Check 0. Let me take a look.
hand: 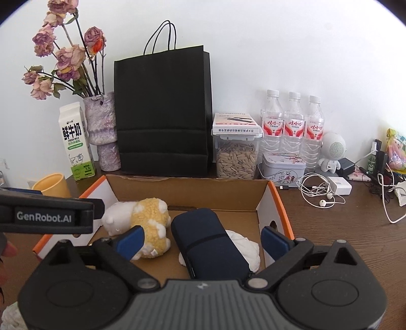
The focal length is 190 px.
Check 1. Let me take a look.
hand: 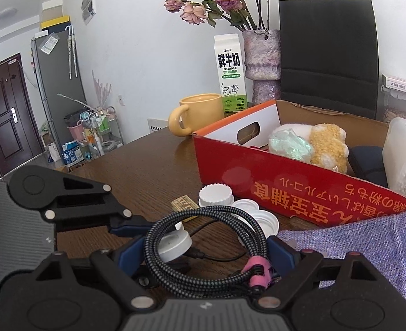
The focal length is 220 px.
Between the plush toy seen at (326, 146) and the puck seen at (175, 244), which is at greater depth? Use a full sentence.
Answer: Ranking the plush toy seen at (326, 146) and the puck seen at (175, 244) by depth, the farther comes out as the plush toy.
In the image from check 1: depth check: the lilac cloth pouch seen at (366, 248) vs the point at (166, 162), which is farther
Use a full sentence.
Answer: Of the lilac cloth pouch seen at (366, 248) and the point at (166, 162), the one with the larger depth is the point at (166, 162).
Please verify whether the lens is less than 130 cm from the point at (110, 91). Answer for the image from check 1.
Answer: no
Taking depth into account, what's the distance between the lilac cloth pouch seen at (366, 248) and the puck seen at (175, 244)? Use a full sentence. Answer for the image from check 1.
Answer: The Euclidean distance from the lilac cloth pouch seen at (366, 248) to the puck seen at (175, 244) measures 15.7 cm.
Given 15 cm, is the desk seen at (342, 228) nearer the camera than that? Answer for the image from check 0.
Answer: no
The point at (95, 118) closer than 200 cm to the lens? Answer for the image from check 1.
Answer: yes
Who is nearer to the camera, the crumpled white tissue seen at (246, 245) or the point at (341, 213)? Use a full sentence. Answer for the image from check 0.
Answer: Of the crumpled white tissue seen at (246, 245) and the point at (341, 213), nearest the camera position is the crumpled white tissue seen at (246, 245).
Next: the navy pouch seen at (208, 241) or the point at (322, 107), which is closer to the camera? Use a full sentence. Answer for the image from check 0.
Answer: Of the navy pouch seen at (208, 241) and the point at (322, 107), the camera is closer to the navy pouch seen at (208, 241).
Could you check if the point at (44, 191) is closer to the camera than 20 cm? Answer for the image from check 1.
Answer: yes
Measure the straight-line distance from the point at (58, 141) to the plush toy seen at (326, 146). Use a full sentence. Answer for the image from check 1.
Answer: The vector from the point at (58, 141) to the plush toy seen at (326, 146) has a length of 285.8 cm.
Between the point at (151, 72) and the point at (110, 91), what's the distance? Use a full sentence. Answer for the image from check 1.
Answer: The point at (151, 72) and the point at (110, 91) are 74.0 cm apart.
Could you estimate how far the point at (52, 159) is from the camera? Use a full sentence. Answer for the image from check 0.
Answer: Measured from the camera, the point at (52, 159) is 71.5 cm away.
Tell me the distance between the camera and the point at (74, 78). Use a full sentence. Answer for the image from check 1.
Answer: The distance from the camera to the point at (74, 78) comes out to 216.7 cm.
